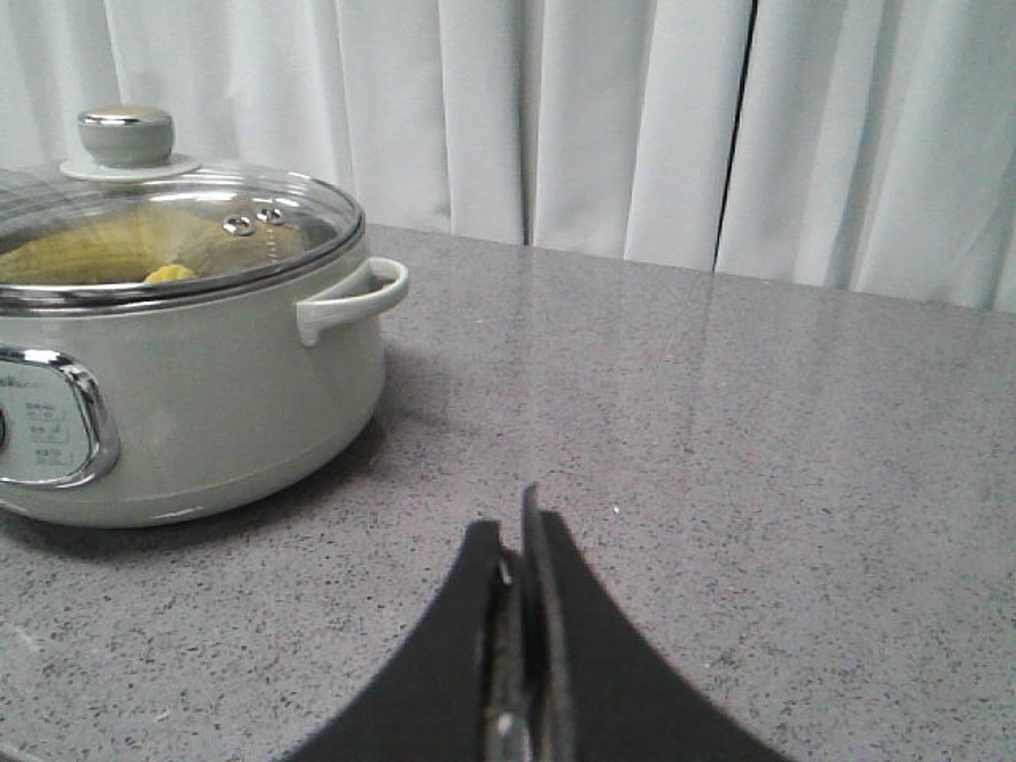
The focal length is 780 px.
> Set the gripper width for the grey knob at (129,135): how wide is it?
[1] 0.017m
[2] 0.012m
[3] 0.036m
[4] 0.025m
3
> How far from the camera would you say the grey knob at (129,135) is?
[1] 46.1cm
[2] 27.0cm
1
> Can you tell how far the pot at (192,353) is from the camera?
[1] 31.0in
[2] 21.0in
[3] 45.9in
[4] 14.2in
4
